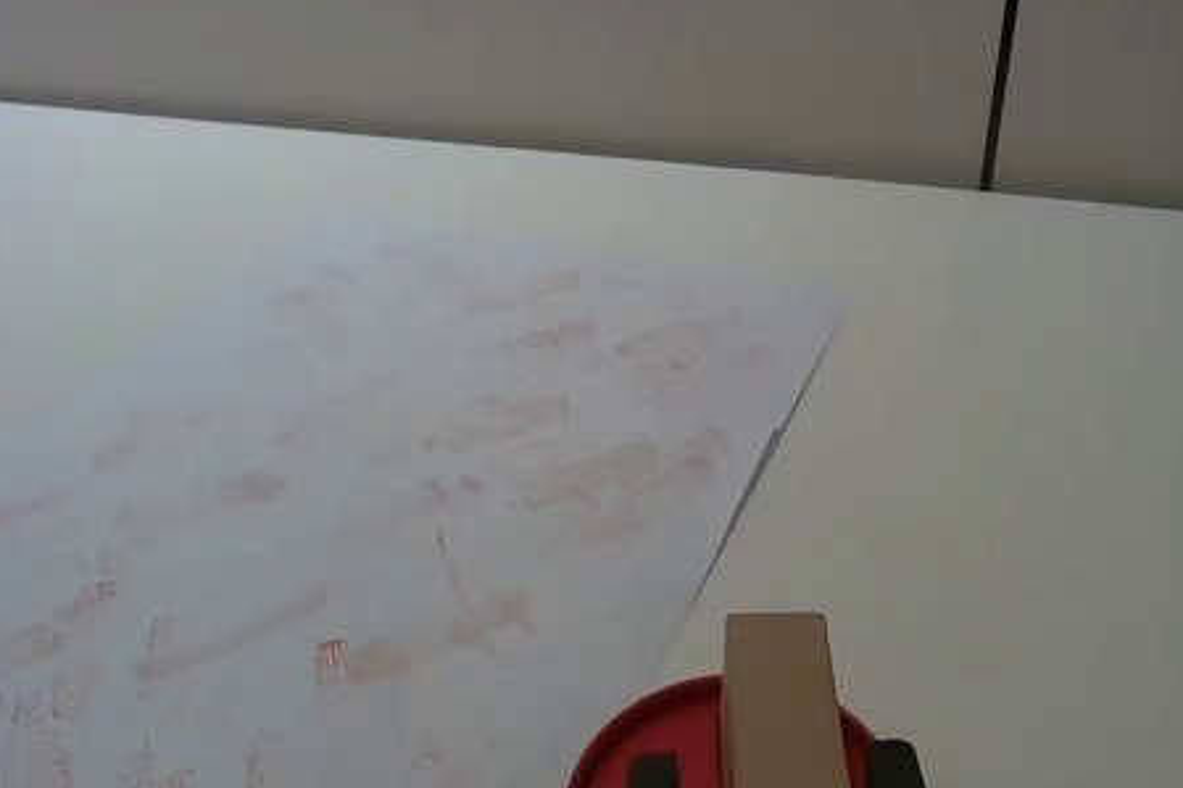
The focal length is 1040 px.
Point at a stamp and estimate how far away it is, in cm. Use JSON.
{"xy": [781, 762], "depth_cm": 16.3}
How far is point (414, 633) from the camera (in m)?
0.24
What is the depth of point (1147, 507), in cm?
27.2
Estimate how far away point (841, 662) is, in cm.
23.3
